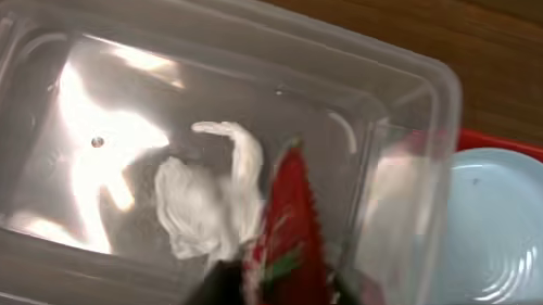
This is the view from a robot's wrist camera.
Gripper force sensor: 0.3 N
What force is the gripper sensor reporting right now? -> The gripper force sensor reads 0.3 N.
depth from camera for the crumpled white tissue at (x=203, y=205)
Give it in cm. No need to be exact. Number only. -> 25
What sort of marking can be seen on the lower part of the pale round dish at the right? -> It has several curved, shiny streaks on it.
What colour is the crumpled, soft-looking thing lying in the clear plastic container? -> White
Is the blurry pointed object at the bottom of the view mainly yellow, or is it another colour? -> Red
